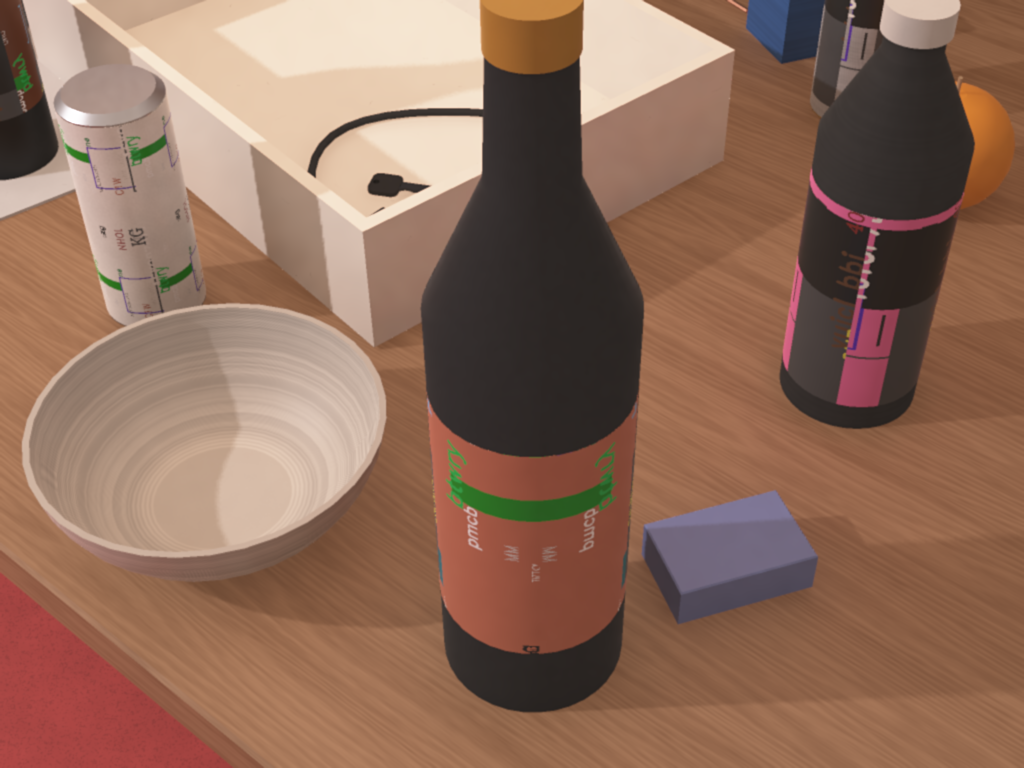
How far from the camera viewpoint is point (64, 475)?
655 millimetres

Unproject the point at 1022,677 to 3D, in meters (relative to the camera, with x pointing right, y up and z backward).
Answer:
(0.212, -0.122, -0.604)

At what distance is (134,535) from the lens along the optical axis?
65.7cm

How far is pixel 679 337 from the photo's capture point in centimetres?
76.2

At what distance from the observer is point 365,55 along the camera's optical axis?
3.165 feet

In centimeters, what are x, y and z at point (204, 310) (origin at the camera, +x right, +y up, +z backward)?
(-14.8, 3.5, -69.9)

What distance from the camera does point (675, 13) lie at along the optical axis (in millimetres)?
1011

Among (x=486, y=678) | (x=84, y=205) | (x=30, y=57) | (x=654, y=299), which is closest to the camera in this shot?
(x=486, y=678)

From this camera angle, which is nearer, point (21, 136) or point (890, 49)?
point (890, 49)

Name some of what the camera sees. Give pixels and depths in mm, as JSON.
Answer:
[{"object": "block", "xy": [728, 556], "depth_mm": 625}, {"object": "bottle", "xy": [532, 386], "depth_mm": 469}]

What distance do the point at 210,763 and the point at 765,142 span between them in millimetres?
808

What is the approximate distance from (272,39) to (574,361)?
1.937 ft

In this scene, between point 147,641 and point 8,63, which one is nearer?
point 147,641

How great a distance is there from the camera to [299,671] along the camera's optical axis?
0.610 metres

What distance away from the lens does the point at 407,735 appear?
587 millimetres

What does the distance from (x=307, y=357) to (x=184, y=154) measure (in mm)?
206

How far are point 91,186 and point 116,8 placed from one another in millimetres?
321

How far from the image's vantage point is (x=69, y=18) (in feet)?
2.912
